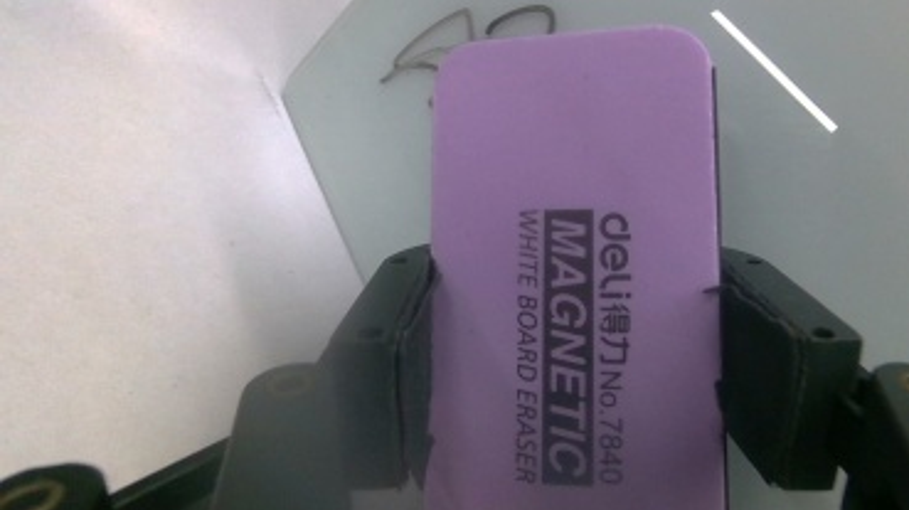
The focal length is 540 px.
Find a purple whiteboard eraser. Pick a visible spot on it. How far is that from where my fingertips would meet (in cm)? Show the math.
Where the fingertips would meet: pixel (563, 284), depth: about 11.2 cm
Purple whiteboard eraser: pixel (577, 464), depth: about 7.8 cm
Ahead = object depth - fingertip depth = 7.8 - 11.2 = -3.4 cm
Right of the fingertips: about -0.1 cm
Down from the fingertips: about 2.4 cm
Total distance = sqrt(ahead^2 + right^2 + down^2) = sqrt((-3.4)^2 + (-0.1)^2 + 2.4^2) = 4.2 cm
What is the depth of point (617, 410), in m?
0.078
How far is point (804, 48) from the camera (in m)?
0.106
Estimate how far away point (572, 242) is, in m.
0.082
